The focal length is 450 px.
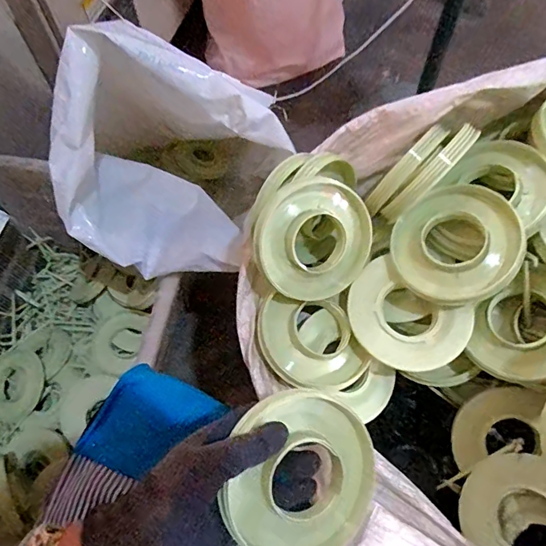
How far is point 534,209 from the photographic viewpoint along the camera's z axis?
0.480 m

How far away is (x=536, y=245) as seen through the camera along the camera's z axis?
0.470 metres

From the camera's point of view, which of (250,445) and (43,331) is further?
(43,331)

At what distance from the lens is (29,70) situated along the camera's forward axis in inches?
34.82

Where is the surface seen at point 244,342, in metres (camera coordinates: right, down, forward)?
(-0.031, 0.076, 0.492)

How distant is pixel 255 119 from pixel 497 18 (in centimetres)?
65.0

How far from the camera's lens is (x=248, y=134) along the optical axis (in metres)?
0.602

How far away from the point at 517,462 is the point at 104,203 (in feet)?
2.221

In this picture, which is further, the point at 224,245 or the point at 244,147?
the point at 244,147

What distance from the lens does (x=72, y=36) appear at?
0.555 meters

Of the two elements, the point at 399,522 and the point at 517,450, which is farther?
the point at 517,450

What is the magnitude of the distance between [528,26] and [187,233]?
0.806m

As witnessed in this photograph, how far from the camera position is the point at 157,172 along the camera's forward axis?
804 millimetres

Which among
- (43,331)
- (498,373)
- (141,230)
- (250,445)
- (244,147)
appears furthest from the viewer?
(244,147)

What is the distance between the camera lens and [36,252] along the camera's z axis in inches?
37.28

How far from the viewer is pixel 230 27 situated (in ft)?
3.836

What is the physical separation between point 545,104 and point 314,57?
84.1 cm

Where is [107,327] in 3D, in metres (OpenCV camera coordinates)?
(-0.317, 0.105, 0.860)

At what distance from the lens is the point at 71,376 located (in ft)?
2.840

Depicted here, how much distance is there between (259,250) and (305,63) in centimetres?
93.3

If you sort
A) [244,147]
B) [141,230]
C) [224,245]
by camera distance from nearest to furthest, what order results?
[224,245]
[141,230]
[244,147]

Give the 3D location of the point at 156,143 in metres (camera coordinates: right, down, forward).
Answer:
(-0.240, -0.267, 0.927)

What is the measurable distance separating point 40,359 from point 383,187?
74.5cm
